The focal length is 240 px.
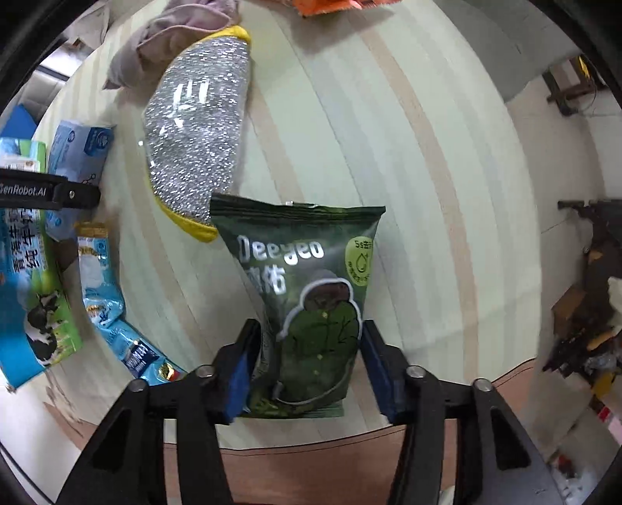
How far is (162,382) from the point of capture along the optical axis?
0.126m

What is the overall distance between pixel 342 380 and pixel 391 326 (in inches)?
1.63

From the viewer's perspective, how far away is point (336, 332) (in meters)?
0.091

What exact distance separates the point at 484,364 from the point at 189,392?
18.0 centimetres

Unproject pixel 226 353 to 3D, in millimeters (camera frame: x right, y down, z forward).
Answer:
(-32, 35, 86)

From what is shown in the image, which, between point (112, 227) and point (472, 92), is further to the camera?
point (112, 227)

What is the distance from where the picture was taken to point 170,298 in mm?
128

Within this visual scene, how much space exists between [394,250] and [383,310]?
0.033 meters

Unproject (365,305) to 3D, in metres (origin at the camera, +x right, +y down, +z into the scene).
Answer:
(0.029, 0.022, 0.122)

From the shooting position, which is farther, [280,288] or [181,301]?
[181,301]

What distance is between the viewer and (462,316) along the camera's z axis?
120 millimetres

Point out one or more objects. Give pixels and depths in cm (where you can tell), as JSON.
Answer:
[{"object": "pink cloth", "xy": [175, 30]}, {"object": "sponge", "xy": [198, 131]}, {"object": "dark green wipes pack", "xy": [311, 291], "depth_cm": 8.4}]

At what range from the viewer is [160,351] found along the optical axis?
0.136 m

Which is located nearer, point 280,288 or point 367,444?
point 280,288

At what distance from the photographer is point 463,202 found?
0.107 m

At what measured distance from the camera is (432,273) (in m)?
0.116

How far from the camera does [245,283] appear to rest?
12.3 centimetres

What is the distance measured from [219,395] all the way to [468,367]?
6.14 inches
